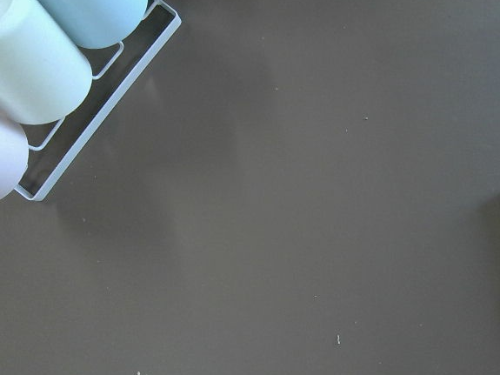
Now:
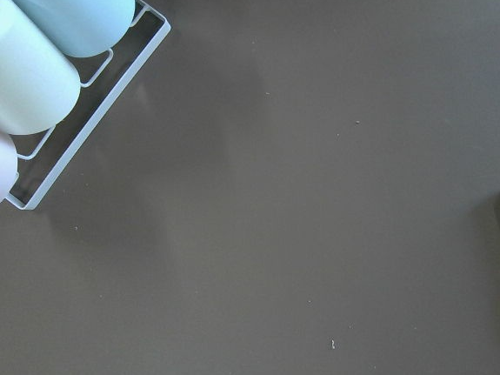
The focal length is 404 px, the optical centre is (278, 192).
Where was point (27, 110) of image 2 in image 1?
[39, 100]
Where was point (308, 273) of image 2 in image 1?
[314, 268]
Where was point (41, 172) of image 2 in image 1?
[49, 164]
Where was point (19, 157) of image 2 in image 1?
[29, 148]
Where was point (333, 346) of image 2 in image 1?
[338, 341]
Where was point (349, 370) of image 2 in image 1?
[354, 365]
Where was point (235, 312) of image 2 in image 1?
[241, 306]
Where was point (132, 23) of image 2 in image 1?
[144, 17]
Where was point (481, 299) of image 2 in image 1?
[487, 297]
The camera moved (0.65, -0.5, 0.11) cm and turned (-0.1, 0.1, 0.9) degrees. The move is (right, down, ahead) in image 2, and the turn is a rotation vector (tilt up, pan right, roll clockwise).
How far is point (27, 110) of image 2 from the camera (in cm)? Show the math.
Same point in image 1: (39, 100)
Lens distortion: small
Corrected for the turn = (39, 100) rotated by (0.1, -0.1, -0.9) degrees = (37, 103)
Disparity in x = 37 - 27 = 10 px
Pixels from centre = 37 - 278 = -241 px
Depth = (focal length * move right - pixels from centre * move ahead) / disparity = (404 * 0.65 - (-241) * 0.11) / 10 = (262.6 - (-26.51)) / 10 = 289.11 / 10 = 28.9 cm
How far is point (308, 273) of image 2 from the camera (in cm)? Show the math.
Same point in image 1: (314, 268)
Lens distortion: small
Corrected for the turn = (314, 268) rotated by (0.1, -0.1, -0.9) degrees = (314, 267)
Disparity in x = 314 - 308 = 6 px, too small to triangulate
Estimated depth ~ 37.2 cm
